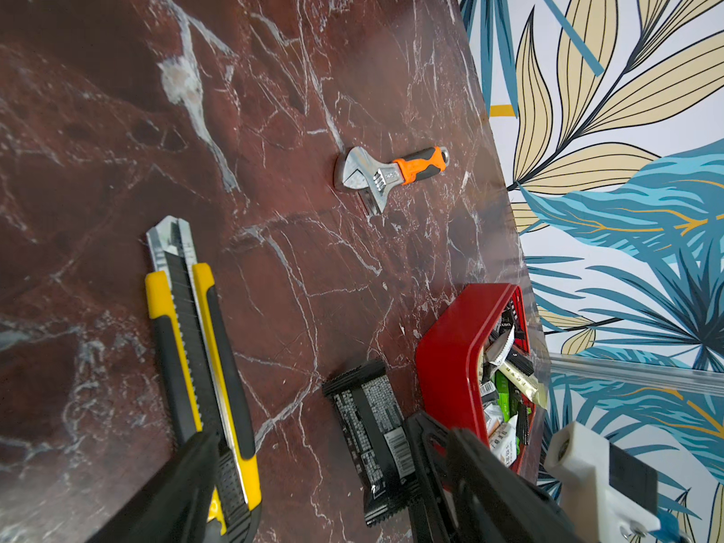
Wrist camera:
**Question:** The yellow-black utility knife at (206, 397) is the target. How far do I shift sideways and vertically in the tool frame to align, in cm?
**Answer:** left: 6.0 cm / down: 3.0 cm

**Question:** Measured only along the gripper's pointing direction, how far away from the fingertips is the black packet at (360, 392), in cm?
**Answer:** 9.3 cm

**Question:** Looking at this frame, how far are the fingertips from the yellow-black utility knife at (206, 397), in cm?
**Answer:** 8.0 cm

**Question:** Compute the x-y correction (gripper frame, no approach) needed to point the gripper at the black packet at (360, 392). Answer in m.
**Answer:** right: 0.021 m / down: 0.081 m

